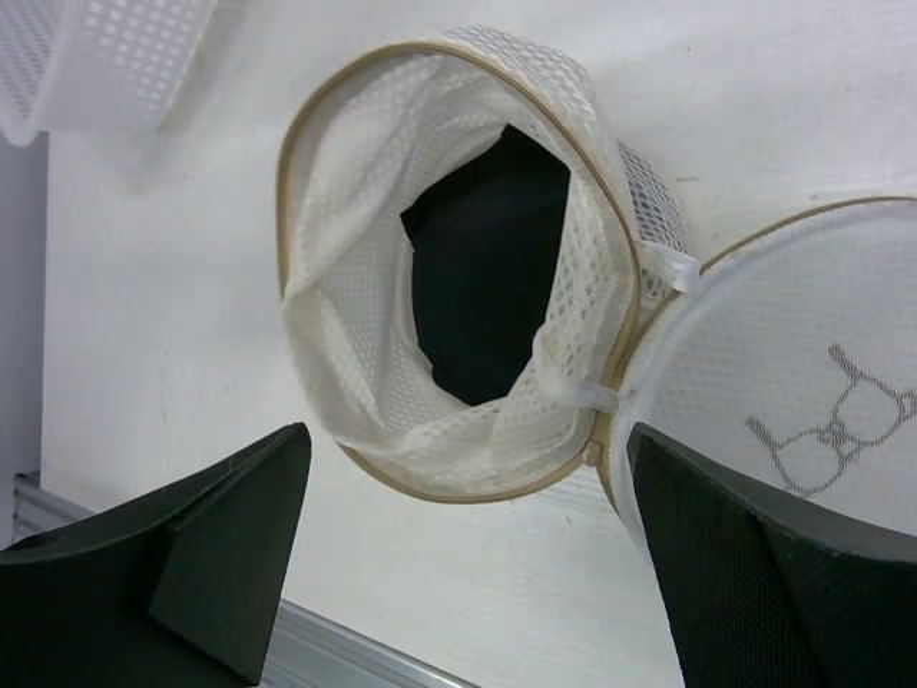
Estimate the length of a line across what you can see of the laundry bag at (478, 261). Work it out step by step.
Physical size ≈ 17.4 cm
Opposite edges: (285, 324), (674, 199)
Size in pixels = √((674 − 285)² + (324 − 199)²) = 409 px
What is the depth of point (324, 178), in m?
0.22
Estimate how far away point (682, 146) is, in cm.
25.4
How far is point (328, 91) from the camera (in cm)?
19.9
